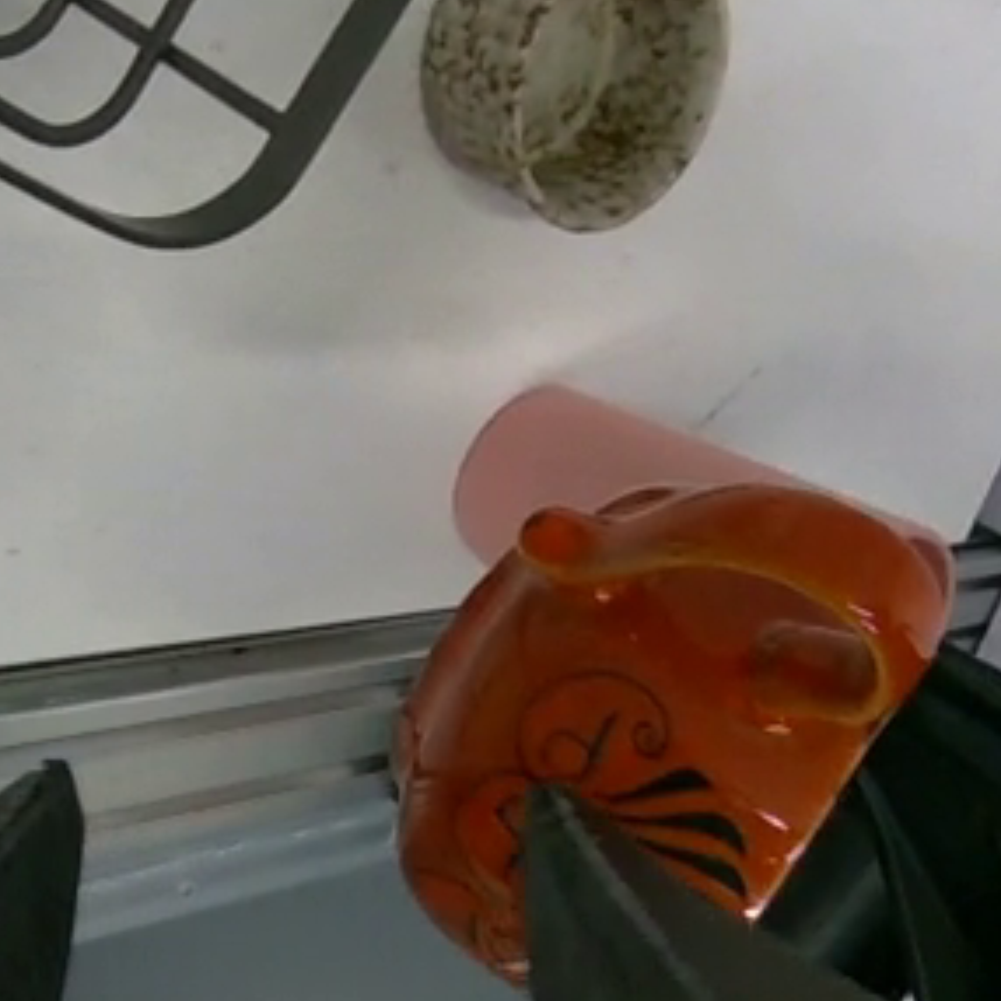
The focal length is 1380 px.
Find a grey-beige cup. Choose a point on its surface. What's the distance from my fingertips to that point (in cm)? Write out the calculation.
Where the fingertips would meet: at (297, 802), depth ≈ 14.9 cm
Grey-beige cup: at (579, 33), depth ≈ 35.6 cm
Forward = object depth - fingertip depth = 35.6 - 14.9 = 20.7 cm
Right of the fingertips ≈ 6.5 cm
Down from the fingertips ≈ -17.6 cm
Distance = √(forward² + right² + down²) = √(20.7² + 6.5² + (-17.6)²) = 27.9 cm
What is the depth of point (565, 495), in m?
0.391
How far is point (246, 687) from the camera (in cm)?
41.7
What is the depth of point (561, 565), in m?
0.181
